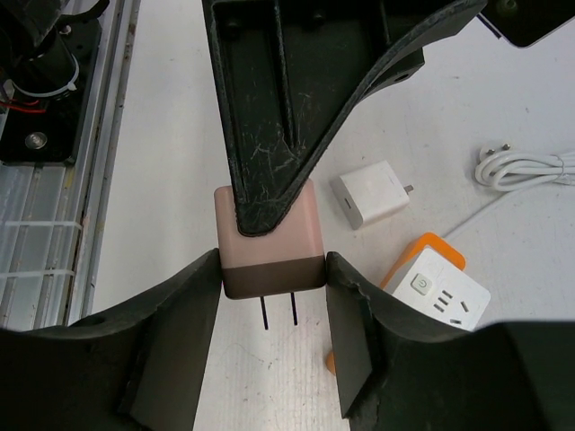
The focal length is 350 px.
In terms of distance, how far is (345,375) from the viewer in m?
0.100

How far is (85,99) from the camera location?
14.80 inches

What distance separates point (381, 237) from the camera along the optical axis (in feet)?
1.191

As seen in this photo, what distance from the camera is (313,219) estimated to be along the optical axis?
13.7 cm

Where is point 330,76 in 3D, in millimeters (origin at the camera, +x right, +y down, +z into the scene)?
(15, -52, 126)

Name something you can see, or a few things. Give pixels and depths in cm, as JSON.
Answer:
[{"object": "orange-edged socket block", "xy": [440, 289], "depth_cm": 25.4}]

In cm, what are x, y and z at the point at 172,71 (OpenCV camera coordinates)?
(-13.6, -17.5, 40.9)

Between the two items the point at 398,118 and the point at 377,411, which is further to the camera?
the point at 398,118

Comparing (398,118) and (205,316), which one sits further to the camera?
(398,118)

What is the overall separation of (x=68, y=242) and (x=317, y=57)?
0.306 m

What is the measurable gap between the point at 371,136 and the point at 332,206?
0.104 metres

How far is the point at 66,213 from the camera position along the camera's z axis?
33.7cm

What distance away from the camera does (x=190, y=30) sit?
43.6 cm

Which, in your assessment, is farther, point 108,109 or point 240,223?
point 108,109

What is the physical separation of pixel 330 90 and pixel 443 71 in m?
0.413

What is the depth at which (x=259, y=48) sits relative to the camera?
12.3 centimetres

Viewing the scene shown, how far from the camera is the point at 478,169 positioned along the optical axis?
1.266 feet

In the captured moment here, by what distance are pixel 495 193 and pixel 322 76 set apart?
1.166ft
